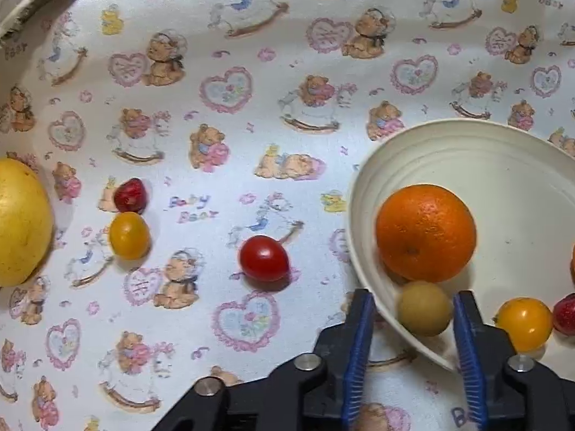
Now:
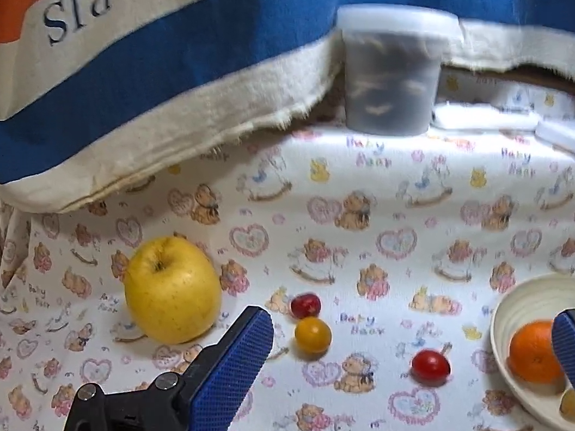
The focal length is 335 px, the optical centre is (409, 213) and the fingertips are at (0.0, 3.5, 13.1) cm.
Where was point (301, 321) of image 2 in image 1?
[117, 220]
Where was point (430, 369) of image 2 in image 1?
[263, 265]
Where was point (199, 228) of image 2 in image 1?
[22, 138]
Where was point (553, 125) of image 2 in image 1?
out of view
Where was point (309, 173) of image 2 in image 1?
[101, 28]
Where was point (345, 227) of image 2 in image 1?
[157, 84]
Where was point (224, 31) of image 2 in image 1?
out of view
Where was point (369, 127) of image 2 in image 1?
out of view
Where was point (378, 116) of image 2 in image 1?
out of view
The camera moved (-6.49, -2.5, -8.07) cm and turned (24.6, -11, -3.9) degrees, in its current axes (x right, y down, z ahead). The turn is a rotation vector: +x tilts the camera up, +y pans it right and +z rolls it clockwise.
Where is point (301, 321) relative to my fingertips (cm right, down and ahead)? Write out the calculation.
Match in image 1: (117, 220)
Lens distortion: too large to triangulate
Estimated depth ≈ 23.6 cm
Right of the camera ≈ -8.2 cm
Down from the camera ≈ 8.3 cm
Offset = (right, down, depth) - fingertips = (-8.2, 8.3, 23.6) - (0.0, 3.5, 13.1) = (-8.2, 4.8, 10.5) cm
Between the fingers? no
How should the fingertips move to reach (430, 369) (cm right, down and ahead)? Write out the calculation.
Match in image 1: (263, 265)
Lens distortion: too large to triangulate
Estimated depth ≈ 22.2 cm
Right of the camera ≈ 1.5 cm
Down from the camera ≈ 11.2 cm
Offset = (right, down, depth) - fingertips = (1.5, 11.2, 22.2) - (0.0, 3.5, 13.1) = (1.5, 7.7, 9.1) cm
Between the fingers? no
